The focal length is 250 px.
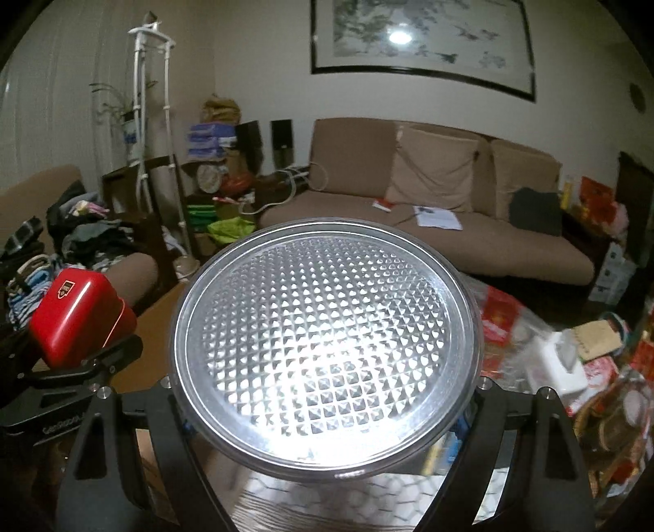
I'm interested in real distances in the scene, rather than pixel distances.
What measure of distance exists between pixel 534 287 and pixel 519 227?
1.417ft

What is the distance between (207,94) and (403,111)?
1.557 m

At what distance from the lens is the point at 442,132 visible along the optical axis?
50.37 inches

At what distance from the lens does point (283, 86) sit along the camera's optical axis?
4.980 ft

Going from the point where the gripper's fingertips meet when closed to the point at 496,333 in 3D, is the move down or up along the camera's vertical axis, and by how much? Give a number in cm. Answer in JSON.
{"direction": "down", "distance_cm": 6.7}

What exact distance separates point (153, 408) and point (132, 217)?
114.7 centimetres

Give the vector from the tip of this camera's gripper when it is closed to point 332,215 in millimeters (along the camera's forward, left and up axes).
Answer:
(1106, -37, 283)

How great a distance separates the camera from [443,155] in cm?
125.3

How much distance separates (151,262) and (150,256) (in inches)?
1.28

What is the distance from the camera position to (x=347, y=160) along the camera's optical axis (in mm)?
1501

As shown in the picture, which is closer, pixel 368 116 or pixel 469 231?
pixel 469 231

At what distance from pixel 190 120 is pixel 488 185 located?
7.110 feet

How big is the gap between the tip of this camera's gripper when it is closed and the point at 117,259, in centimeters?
110.1

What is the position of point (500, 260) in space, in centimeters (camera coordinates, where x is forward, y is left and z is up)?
(93.4, -78.3, 1.8)

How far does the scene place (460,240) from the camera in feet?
3.277

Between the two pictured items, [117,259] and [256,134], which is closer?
[117,259]

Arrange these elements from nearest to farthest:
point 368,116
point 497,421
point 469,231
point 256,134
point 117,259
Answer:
point 497,421, point 117,259, point 469,231, point 368,116, point 256,134

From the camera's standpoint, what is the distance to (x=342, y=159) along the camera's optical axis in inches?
59.73

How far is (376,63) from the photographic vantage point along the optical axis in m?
1.276

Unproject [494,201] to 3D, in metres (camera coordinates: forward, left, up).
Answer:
(1.276, -1.047, 0.392)

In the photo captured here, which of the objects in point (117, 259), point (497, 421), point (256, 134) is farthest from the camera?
point (256, 134)

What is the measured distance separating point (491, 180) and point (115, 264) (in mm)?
2018

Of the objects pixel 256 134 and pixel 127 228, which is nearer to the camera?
pixel 127 228

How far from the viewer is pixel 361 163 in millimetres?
1469

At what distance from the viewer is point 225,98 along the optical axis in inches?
64.73

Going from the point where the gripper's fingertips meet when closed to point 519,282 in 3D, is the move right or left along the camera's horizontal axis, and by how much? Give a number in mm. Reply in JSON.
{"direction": "right", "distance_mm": 934}

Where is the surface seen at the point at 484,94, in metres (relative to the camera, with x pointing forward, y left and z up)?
(1.134, -1.053, 1.126)
